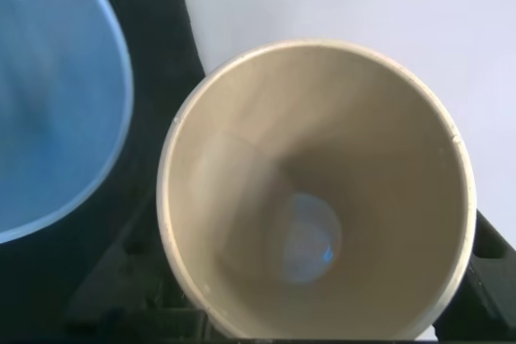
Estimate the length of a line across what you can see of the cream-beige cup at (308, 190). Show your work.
True size ≈ 7.2 cm
Edges: (158, 190), (474, 190)
Size in the image = 474 - 158 = 316 px
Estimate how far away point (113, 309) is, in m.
0.065
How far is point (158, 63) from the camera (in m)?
0.245
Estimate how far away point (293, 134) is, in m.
0.115
